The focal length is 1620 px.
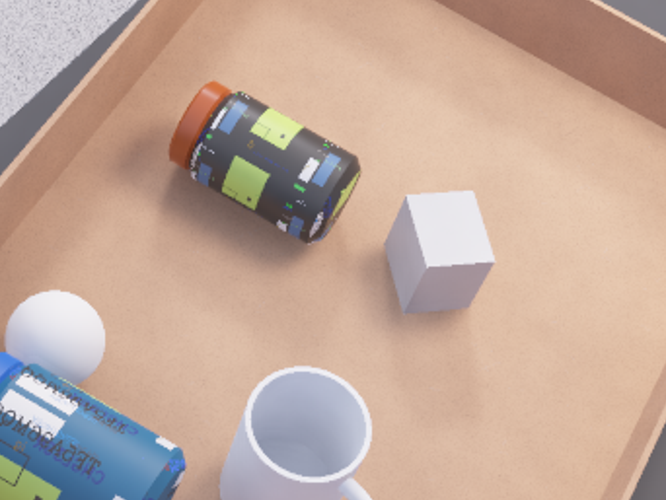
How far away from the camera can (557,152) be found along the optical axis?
1.122m

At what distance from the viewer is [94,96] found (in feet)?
3.287

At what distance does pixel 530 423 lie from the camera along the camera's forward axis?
999 mm

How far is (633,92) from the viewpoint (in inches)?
45.07

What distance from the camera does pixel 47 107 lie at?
105.2 centimetres

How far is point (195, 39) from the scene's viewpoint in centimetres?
110.5

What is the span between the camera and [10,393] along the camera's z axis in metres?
0.847

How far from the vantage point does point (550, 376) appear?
40.20 inches

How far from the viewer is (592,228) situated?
1.093m

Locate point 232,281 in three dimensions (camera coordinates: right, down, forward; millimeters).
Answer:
(-62, 19, 1008)

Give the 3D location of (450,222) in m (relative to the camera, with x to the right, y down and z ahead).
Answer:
(0.072, -0.017, 0.998)

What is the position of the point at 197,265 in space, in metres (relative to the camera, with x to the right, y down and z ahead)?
(-0.084, 0.010, 1.008)
